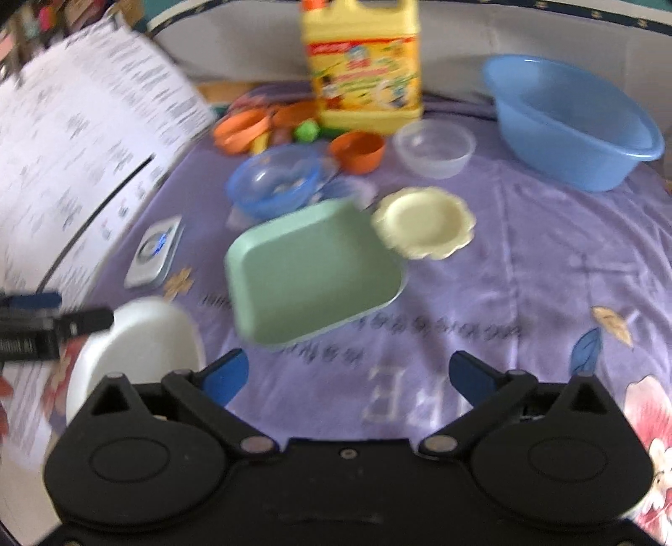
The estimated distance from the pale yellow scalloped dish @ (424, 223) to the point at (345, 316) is 0.127 m.
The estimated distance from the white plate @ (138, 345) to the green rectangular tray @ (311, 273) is 0.183 m.
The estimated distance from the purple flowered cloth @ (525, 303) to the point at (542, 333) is 0.031 m.
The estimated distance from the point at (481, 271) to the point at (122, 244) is 0.454 m.
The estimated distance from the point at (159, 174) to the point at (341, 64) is 0.368 m.
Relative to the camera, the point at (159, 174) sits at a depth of 0.468 m.
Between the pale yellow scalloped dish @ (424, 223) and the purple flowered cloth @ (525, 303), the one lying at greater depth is the pale yellow scalloped dish.
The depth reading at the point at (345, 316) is 0.242 m.
